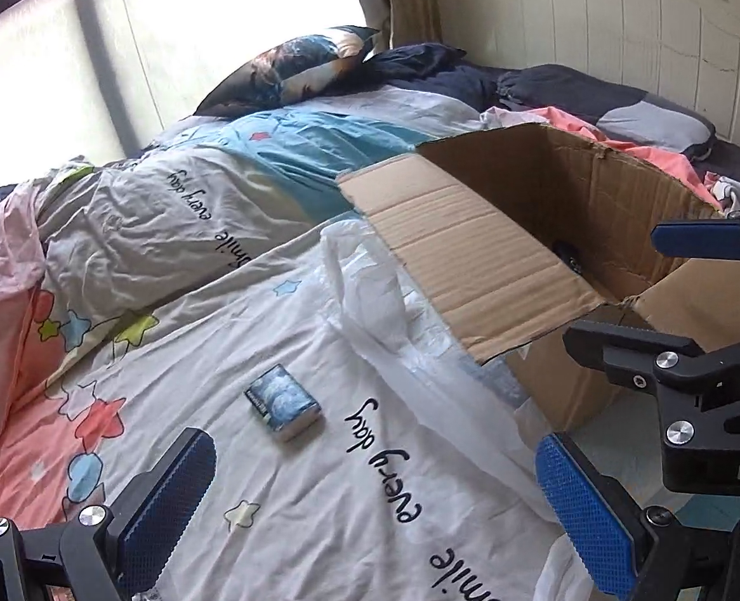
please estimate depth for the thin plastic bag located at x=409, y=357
Close to 34.5 cm.
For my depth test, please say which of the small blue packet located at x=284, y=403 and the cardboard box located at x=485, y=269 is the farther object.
Probably the small blue packet.
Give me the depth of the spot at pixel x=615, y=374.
The camera is 10.5 cm from the spot at pixel x=615, y=374.
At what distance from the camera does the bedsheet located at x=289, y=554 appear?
23.7 cm from the camera.
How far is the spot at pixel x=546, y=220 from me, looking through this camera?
The camera is 43.5 cm from the spot at pixel x=546, y=220.
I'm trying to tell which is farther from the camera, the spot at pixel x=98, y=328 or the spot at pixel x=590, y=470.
The spot at pixel x=98, y=328 is farther.
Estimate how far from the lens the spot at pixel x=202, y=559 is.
I'd estimate 23.7 cm.
